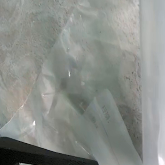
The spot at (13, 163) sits 7.4 inches from the camera.
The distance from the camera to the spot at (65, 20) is 8.6 inches.
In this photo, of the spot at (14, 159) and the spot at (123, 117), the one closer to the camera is the spot at (123, 117).
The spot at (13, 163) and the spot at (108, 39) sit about 4.3 inches from each other.
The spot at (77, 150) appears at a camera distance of 8.5 inches.
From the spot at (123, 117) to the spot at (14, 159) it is 3.3 inches.
